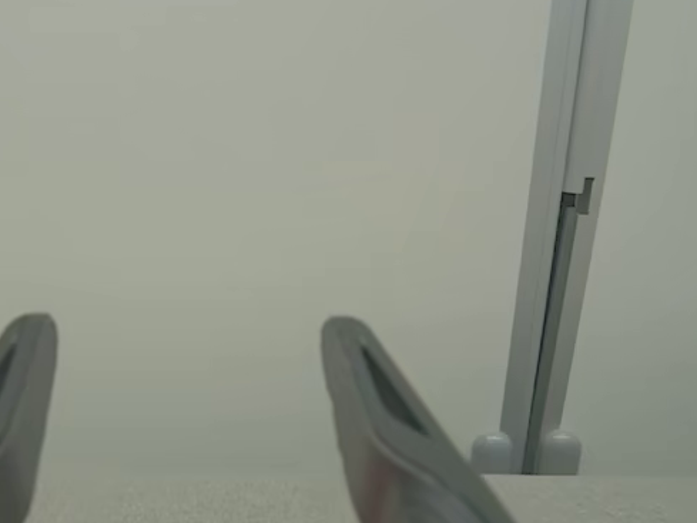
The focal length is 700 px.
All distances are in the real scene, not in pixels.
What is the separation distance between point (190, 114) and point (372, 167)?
17.2 centimetres

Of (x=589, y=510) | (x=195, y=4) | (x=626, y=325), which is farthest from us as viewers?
(x=626, y=325)

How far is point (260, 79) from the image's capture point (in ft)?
2.032

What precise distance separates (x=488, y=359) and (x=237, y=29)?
15.52 inches

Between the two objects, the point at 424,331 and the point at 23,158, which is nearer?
the point at 23,158

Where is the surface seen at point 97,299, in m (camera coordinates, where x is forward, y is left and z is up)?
(0.654, 0.245, -0.038)

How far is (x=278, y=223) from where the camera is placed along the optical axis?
2.151 feet

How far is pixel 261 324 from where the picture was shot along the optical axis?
0.680 metres

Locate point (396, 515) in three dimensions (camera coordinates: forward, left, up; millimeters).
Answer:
(76, -5, -27)

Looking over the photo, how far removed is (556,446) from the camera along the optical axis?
2.470 ft

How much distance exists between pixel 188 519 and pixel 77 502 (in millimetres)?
72

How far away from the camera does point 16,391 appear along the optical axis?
79mm

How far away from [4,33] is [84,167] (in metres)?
0.136

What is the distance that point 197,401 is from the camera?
0.695 m

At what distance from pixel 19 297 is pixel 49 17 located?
0.265m

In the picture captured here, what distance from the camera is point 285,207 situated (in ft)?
2.142

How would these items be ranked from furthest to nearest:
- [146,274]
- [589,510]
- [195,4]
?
[146,274]
[195,4]
[589,510]

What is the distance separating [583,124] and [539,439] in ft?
1.039

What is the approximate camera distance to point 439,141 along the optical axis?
2.147 feet

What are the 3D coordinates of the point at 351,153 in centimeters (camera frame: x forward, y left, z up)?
(64.7, -0.1, 9.7)

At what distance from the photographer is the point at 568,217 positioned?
0.702 m

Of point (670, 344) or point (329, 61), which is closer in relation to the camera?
point (329, 61)

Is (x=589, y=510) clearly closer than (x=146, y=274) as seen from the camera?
Yes
